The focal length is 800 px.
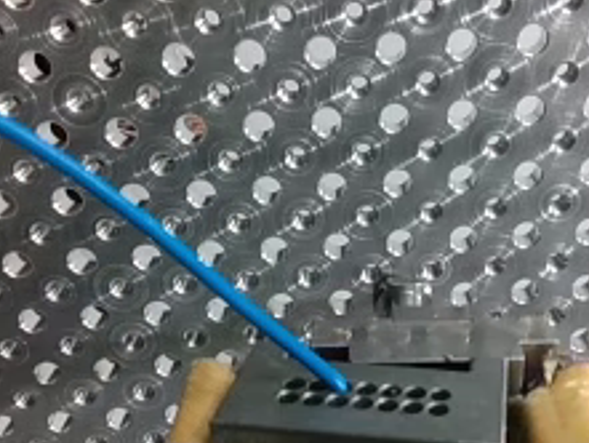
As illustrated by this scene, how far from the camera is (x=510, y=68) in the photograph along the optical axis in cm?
22.8

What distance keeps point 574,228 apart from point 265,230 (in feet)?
0.318

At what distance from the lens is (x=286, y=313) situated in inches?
10.32

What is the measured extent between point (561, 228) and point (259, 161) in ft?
0.314

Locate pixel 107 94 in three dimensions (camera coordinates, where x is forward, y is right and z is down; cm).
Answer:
(23.8, -5.2, -3.5)

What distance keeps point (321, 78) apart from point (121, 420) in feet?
0.449

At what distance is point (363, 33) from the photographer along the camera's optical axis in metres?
0.227

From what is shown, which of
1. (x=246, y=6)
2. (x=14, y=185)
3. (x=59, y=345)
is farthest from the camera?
(x=59, y=345)

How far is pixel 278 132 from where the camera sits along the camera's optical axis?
0.783 ft

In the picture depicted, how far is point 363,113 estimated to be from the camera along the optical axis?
23.5cm

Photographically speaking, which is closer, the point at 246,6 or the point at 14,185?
the point at 246,6

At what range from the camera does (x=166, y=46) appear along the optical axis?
23.2 centimetres

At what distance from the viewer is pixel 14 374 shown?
276mm

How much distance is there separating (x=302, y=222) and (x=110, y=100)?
0.065 metres

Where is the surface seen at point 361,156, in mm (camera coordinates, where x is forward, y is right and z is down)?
(240, 20, -20)

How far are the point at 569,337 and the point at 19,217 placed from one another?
17.8 centimetres

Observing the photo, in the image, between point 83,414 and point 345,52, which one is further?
point 83,414

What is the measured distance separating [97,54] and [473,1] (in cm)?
10.5

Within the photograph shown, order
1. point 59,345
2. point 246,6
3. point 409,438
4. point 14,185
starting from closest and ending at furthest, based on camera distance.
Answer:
point 409,438 → point 246,6 → point 14,185 → point 59,345

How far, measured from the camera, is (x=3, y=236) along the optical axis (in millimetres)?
257

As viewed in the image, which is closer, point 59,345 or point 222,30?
point 222,30

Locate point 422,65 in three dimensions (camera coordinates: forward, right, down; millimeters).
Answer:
(229, 36, -44)

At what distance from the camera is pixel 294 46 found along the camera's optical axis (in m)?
0.229
